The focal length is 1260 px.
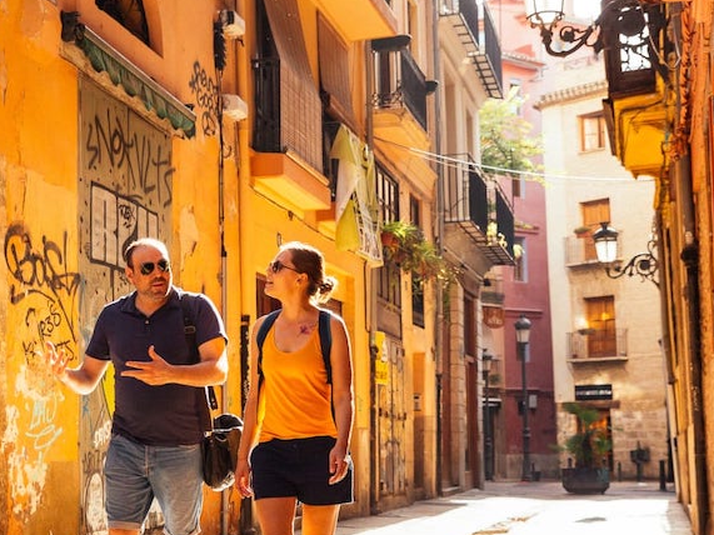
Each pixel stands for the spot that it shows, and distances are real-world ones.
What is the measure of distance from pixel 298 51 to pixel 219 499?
5.66m

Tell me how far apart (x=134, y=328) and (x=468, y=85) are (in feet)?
74.0

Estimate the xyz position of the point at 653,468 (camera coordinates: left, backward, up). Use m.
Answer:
(-9.03, -38.61, -6.13)

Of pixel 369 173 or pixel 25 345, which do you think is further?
pixel 369 173

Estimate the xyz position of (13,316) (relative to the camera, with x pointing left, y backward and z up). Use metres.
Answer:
(2.16, -7.81, -0.31)

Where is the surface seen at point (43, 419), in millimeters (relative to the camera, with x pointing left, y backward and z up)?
(2044, -8099, -989)

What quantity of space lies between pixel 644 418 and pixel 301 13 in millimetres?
27284

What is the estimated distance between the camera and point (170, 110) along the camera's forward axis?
415 inches

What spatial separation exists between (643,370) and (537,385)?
5191 mm

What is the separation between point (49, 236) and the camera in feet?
27.5

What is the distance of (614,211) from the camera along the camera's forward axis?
41456mm

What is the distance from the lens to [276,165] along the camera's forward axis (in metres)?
13.1

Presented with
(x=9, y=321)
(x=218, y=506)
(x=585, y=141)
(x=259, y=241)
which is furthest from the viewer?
(x=585, y=141)

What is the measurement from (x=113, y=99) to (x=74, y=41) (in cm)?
95

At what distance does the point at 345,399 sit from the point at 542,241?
41031mm

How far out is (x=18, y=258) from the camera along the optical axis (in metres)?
7.93

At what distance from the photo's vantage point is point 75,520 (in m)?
8.41

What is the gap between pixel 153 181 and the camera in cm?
1038

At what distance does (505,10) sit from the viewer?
50055 mm

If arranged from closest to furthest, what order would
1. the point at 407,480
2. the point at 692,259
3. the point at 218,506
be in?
the point at 692,259, the point at 218,506, the point at 407,480

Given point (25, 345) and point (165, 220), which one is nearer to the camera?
point (25, 345)

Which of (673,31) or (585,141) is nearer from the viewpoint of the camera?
(673,31)

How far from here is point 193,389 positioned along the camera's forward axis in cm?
548
